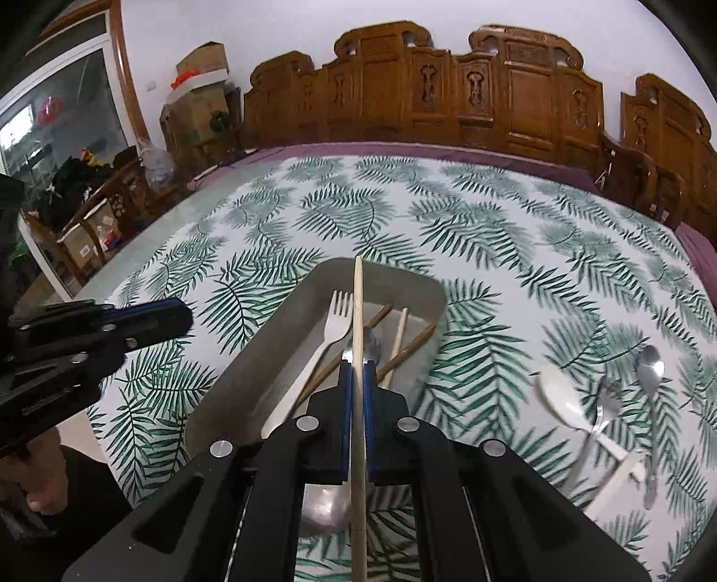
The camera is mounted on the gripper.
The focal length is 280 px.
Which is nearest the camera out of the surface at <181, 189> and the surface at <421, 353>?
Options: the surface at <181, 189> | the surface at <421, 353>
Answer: the surface at <421, 353>
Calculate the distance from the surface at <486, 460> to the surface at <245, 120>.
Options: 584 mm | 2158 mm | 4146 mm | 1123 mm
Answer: 2158 mm
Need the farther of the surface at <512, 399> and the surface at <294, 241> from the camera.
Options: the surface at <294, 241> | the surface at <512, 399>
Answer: the surface at <294, 241>
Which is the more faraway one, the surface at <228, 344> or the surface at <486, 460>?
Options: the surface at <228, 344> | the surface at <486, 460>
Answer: the surface at <228, 344>
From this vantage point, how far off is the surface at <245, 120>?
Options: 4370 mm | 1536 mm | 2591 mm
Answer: 1536 mm
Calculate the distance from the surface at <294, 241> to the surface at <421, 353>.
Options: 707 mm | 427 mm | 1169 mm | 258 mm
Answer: 258 mm
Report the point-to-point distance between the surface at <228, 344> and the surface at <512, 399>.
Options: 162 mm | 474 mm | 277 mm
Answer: 277 mm
